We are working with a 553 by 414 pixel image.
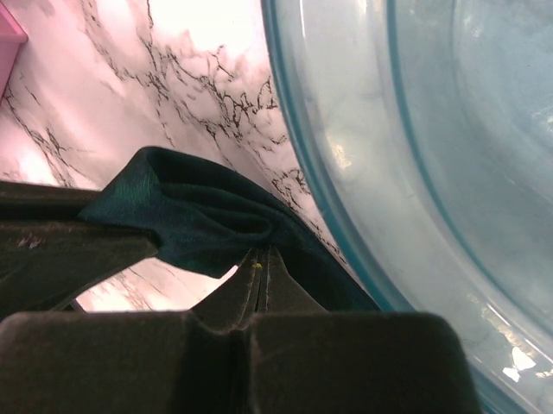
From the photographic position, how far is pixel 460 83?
106mm

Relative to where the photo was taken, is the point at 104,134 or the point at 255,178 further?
the point at 104,134

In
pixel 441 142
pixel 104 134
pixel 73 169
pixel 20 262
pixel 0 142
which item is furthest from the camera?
pixel 0 142

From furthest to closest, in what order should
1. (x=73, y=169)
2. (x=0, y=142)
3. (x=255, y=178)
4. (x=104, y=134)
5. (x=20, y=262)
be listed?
1. (x=0, y=142)
2. (x=73, y=169)
3. (x=104, y=134)
4. (x=255, y=178)
5. (x=20, y=262)

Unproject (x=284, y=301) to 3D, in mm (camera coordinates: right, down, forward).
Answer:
(1, 23, 85)

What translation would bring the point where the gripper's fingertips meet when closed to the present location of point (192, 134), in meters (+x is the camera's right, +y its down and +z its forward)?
(-0.034, -0.054, 0.007)

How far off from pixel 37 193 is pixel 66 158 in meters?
0.122

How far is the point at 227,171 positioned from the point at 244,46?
0.162 feet

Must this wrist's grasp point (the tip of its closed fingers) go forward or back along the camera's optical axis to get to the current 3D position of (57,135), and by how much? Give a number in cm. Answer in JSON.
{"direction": "forward", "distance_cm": 4.8}

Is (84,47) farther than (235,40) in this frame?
Yes

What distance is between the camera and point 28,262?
3.60 inches

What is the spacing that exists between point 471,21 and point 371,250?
0.276ft

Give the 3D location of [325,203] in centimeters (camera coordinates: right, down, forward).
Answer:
(1.9, -0.2, 13.9)

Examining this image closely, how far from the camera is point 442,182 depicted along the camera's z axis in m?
0.118

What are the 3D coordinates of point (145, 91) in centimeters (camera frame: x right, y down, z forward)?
(-6.3, -5.5, 15.9)

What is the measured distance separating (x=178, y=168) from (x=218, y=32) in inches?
2.36

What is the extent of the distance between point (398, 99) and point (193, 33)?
87mm

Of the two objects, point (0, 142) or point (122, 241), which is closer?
point (122, 241)

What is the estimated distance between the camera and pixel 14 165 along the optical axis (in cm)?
22.6

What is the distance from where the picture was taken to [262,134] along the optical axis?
141 millimetres

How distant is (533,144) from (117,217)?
5.08 inches

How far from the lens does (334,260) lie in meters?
0.145

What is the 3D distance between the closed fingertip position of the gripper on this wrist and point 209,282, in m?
0.050

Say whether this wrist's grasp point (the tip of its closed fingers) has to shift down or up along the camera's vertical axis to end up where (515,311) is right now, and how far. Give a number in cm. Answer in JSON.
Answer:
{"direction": "down", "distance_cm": 1.8}

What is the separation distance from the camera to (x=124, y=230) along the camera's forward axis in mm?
106

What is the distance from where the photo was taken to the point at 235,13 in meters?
0.129

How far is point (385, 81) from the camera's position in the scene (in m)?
0.115
